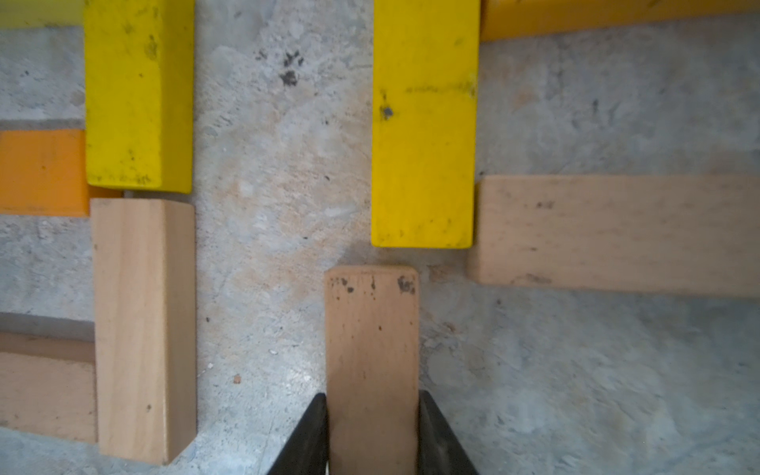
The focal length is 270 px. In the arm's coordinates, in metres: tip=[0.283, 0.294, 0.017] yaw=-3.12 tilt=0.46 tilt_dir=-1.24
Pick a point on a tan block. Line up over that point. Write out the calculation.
Tan block: at (370, 329)
Spot straight below the gripper: (370, 403)
Gap right in the image ≈ 0.002 m
Gap up in the image ≈ 0.029 m
Image right, in the arm's axes = (cos(yaw), sin(yaw)) = (cos(-3.12), sin(-3.12)) = (-1.000, -0.022)
Image up, in the arm's axes = (-sin(yaw), cos(yaw)) = (0.022, -1.000)
Move = gap right × image right + gap up × image up = 0.002 × (-1.000, -0.022) + 0.029 × (0.022, -1.000) = (-0.001, -0.029) m
Target = tip + move = (0.283, 0.294) + (-0.001, -0.029) = (0.282, 0.265) m
Length of the move = √((-0.001)² + (-0.029)²) = 0.029 m
Lined up already (within 0.02 m)? 0.029 ≥ 0.02, so no
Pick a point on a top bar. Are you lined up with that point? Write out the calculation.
Top bar: at (617, 16)
Spot straight below the gripper: (370, 403)
Gap right in the image ≈ 0.072 m
Gap up in the image ≈ 0.115 m
Image right, in the arm's axes = (cos(yaw), sin(yaw)) = (cos(-3.12), sin(-3.12)) = (-1.000, -0.022)
Image up, in the arm's axes = (-sin(yaw), cos(yaw)) = (0.022, -1.000)
Move = gap right × image right + gap up × image up = 0.072 × (-1.000, -0.022) + 0.115 × (0.022, -1.000) = (-0.069, -0.117) m
Target = tip + move = (0.283, 0.294) + (-0.069, -0.117) = (0.214, 0.177) m
Length of the move = √((-0.069)² + (-0.117)²) = 0.136 m
Lined up (within 0.02 m)? 0.136 ≥ 0.02, so no
